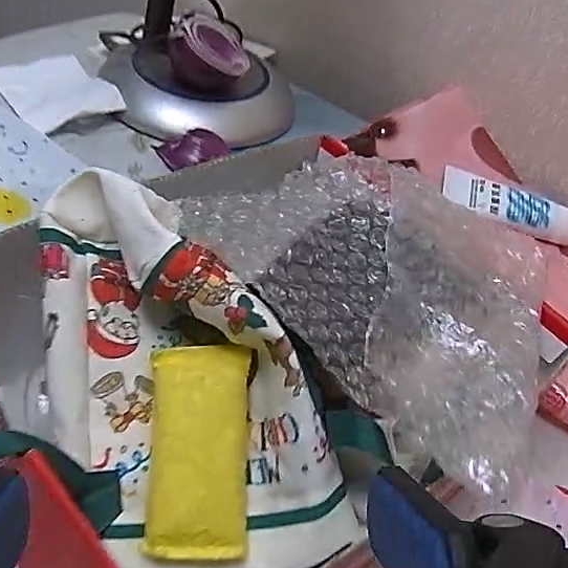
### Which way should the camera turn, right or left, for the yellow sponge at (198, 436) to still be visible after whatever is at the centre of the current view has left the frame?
Left

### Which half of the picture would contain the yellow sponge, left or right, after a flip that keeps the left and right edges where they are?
Left

